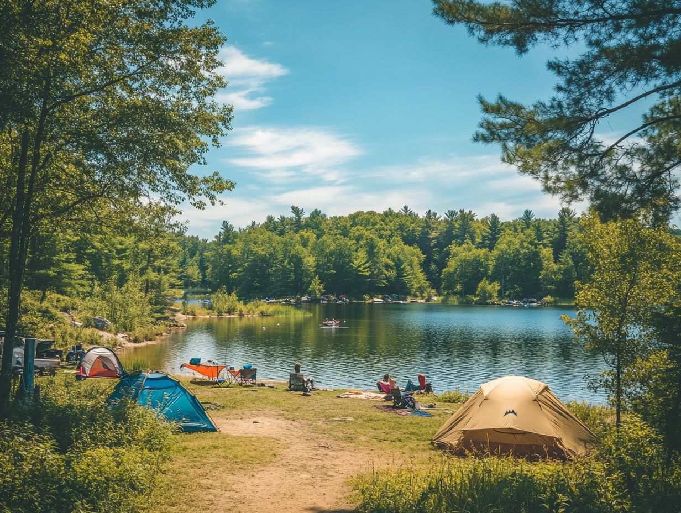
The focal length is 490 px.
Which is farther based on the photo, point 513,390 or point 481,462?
point 513,390

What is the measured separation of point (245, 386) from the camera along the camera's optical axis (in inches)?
793

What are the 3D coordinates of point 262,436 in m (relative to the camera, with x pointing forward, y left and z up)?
(11.83, 1.88, -4.32)

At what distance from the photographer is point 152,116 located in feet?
39.8

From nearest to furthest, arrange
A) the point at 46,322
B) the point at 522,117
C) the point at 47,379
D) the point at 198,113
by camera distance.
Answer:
1. the point at 522,117
2. the point at 198,113
3. the point at 47,379
4. the point at 46,322

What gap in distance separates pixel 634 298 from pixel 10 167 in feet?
55.6

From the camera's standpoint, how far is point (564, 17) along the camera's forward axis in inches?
291

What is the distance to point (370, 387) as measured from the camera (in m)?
24.2

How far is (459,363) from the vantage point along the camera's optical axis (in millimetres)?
32031

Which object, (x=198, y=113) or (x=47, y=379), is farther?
(x=47, y=379)

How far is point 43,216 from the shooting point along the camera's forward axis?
11.9m

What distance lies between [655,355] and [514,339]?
35.7 meters

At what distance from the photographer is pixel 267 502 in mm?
7695

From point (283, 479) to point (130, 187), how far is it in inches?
326

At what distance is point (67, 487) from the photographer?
21.5 feet

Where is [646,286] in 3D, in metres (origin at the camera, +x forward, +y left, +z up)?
(13.16, -8.17, -0.79)

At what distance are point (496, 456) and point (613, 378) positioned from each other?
602 centimetres

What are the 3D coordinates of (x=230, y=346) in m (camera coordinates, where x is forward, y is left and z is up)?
(38.09, 8.49, -6.99)

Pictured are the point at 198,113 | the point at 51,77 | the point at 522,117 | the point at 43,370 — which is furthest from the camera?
the point at 43,370

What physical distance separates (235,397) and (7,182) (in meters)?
9.48

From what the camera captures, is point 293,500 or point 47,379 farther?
point 47,379

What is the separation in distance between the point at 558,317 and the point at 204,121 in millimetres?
64398

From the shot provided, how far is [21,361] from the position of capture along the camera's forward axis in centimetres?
1845
